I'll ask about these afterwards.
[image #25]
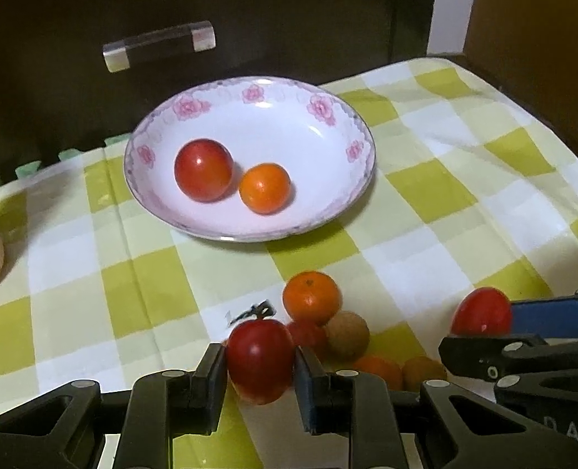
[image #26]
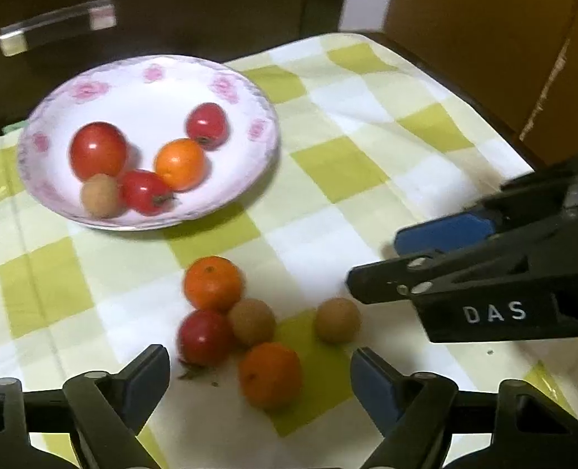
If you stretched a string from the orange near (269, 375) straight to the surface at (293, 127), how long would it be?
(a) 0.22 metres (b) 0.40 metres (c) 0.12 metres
(a)
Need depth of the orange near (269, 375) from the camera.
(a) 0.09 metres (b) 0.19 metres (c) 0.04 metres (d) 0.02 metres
(b)
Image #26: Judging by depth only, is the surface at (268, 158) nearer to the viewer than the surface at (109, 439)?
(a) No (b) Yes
(a)
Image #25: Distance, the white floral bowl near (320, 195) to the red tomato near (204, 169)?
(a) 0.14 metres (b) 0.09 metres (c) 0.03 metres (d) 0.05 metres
(b)
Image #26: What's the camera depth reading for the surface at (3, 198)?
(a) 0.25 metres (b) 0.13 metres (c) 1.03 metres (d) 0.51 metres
(a)
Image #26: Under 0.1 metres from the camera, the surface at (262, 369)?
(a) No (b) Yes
(a)
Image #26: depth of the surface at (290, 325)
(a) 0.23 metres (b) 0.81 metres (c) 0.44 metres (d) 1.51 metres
(a)
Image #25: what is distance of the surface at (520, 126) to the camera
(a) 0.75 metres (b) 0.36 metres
(b)
